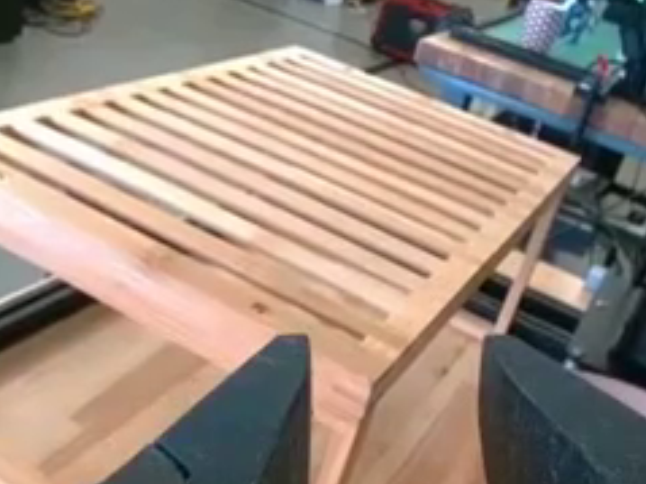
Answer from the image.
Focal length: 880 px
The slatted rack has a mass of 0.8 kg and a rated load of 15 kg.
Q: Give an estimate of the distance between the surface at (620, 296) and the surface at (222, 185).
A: 0.484 meters
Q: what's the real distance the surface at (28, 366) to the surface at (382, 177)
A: 0.250 meters
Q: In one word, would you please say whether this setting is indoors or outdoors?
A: Indoors
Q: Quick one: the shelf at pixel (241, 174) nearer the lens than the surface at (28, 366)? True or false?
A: true
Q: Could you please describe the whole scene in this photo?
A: A light wooden rack with a slatted top stands in front of two dark gripper fingers. It rests on a wood-patterned surface. Behind it are a grey floor, a red and black object, and another table with a green area on top.
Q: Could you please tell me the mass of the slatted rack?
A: 0.8 kg
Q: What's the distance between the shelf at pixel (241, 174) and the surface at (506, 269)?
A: 0.422 meters
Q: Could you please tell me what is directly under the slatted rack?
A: A wood-patterned surface
